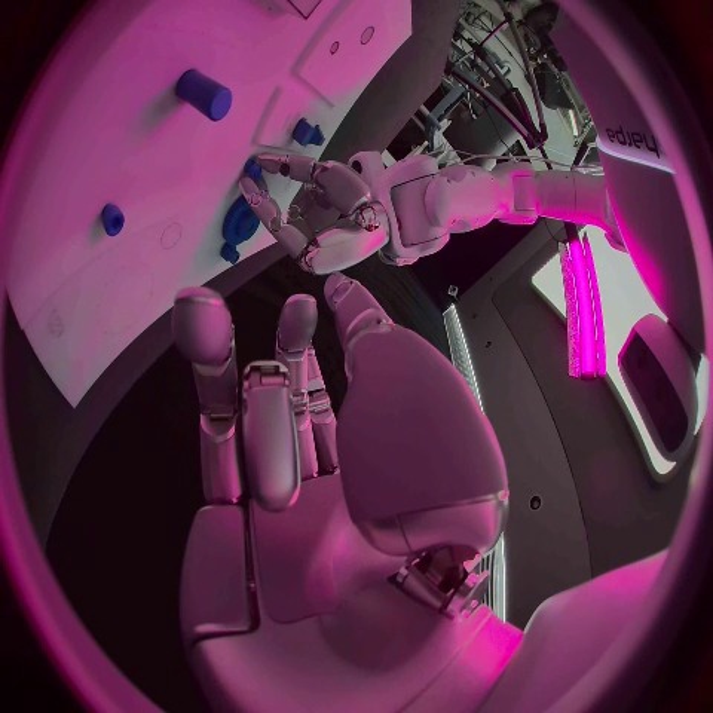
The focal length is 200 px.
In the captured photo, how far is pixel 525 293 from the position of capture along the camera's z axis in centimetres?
160.0

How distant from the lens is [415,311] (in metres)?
2.07

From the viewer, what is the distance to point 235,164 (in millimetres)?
142

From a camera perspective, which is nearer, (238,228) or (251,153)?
(251,153)

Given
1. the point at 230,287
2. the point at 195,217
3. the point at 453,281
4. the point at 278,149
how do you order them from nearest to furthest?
the point at 195,217 → the point at 278,149 → the point at 230,287 → the point at 453,281

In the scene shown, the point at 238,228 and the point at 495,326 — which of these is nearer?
the point at 238,228

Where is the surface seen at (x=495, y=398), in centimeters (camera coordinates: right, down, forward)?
(122.6, 29.0, 142.2)

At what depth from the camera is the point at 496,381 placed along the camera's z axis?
4.873 feet

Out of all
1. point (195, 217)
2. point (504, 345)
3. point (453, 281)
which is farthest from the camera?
point (453, 281)

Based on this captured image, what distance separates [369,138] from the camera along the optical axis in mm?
368

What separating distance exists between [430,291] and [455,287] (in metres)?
0.37

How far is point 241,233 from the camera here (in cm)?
20.7

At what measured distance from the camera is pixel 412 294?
7.221ft

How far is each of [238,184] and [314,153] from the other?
5.58 inches

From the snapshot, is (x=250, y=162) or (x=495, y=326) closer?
(x=250, y=162)

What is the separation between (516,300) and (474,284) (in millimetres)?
783

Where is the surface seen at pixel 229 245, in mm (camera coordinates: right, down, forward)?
(-159, -116, 217)

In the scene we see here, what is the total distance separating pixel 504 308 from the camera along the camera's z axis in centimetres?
176.5

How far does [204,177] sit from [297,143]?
128mm

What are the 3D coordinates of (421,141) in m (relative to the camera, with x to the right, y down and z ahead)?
(0.521, -1.283, 1.105)

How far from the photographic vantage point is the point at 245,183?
160mm

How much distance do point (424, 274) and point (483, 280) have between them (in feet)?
2.75

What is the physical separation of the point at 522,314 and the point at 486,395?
805 mm
